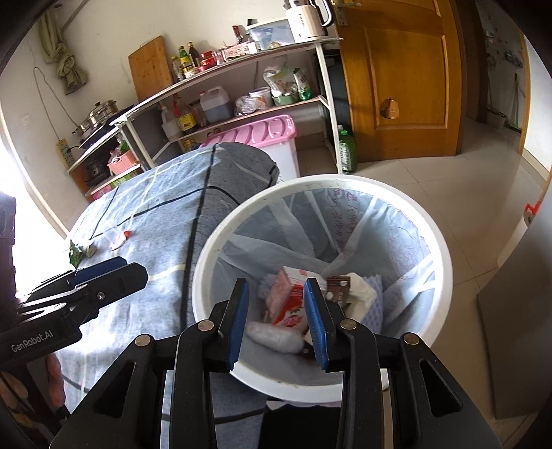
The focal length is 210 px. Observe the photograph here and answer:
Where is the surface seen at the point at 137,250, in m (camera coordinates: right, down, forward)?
(-0.197, 0.026, 0.259)

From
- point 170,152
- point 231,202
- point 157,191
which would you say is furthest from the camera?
point 170,152

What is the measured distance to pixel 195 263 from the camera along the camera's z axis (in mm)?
220

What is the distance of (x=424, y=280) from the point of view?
0.521 ft

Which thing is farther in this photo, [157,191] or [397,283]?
[157,191]

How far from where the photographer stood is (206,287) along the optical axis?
0.622ft

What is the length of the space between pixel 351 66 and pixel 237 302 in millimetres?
1134

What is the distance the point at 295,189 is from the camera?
26.5 cm

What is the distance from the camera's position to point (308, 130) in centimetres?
126.9

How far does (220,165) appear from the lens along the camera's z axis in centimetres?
38.0

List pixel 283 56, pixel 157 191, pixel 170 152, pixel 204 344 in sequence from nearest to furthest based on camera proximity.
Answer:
1. pixel 204 344
2. pixel 157 191
3. pixel 283 56
4. pixel 170 152

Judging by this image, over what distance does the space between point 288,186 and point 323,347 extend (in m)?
0.217

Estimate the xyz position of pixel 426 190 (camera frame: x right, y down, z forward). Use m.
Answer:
(0.776, -0.212, 0.870)

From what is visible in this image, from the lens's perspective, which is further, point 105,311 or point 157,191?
point 157,191

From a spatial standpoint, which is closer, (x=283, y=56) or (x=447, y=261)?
(x=447, y=261)

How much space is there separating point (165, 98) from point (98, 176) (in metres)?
0.719

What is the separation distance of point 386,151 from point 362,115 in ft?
0.888

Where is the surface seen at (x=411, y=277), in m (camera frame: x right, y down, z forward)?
(0.141, 0.047, 0.183)

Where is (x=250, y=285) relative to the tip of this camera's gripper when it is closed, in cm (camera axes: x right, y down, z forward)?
(-3.1, 2.9, 12.7)

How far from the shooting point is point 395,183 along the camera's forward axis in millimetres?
959

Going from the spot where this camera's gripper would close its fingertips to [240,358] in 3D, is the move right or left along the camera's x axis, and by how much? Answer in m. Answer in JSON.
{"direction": "left", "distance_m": 0.026}

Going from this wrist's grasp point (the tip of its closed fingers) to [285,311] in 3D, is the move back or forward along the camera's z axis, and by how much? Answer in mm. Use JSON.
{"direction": "forward", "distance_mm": 85}

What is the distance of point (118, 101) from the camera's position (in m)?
1.025

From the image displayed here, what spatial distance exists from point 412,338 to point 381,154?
1269mm

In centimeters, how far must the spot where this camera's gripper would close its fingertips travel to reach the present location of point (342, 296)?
10.9

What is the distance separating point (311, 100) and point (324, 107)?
158mm

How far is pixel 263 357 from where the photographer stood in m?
0.163
